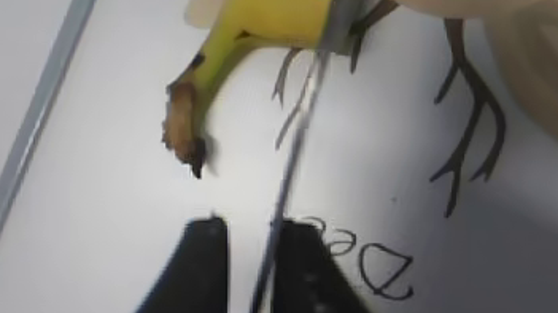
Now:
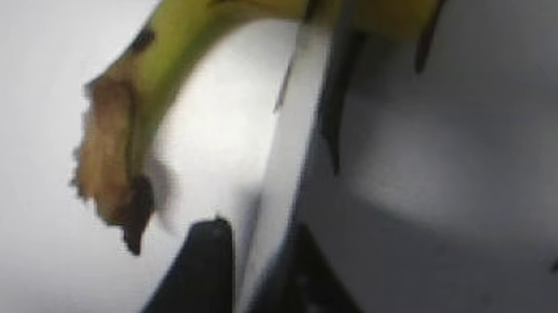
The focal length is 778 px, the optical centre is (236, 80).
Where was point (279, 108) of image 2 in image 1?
[275, 94]
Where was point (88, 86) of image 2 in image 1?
[168, 87]
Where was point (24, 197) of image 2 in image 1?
[132, 148]
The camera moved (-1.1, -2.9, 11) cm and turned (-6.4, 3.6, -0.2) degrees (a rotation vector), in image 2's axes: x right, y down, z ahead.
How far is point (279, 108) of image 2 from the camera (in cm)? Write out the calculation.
Same point in image 1: (275, 94)
Lens distortion: small
Without the rotation = (275, 94) rotated by (6.4, -3.6, 0.2) degrees = (226, 7)
Shift in y = 7 - 108 = -101 px
Pixels from centre = 7 - 80 = -73 px
Depth = (focal length · move down - pixels from centre · move ahead) / shift = (778 · (-2.9) - (-73) · 11) / (-101) = (-2256.2 - (-803)) / (-101) = -1453.2 / (-101) = 14.4 cm
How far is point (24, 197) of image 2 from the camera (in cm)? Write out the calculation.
Same point in image 1: (132, 148)
Lens distortion: small
Without the rotation = (132, 148) rotated by (6.4, -3.6, 0.2) degrees = (82, 61)
Shift in y = 61 - 197 = -136 px
Pixels from centre = 61 - 80 = -19 px
Depth = (focal length · move down - pixels from centre · move ahead) / shift = (778 · (-2.9) - (-19) · 11) / (-136) = (-2256.2 - (-209)) / (-136) = -2047.2 / (-136) = 15.1 cm
